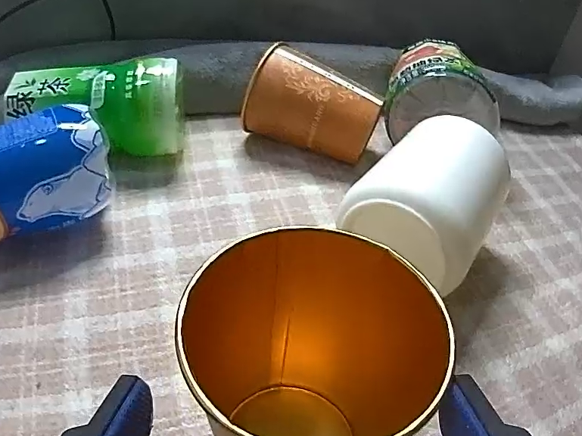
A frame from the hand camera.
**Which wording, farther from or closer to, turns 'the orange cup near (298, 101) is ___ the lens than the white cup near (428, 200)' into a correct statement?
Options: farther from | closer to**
farther from

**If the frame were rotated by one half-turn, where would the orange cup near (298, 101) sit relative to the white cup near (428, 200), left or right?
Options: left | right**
right

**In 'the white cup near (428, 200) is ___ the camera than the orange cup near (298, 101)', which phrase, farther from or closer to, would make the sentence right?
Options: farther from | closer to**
closer to

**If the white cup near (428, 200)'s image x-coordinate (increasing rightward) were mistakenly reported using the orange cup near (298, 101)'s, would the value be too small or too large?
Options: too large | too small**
too small

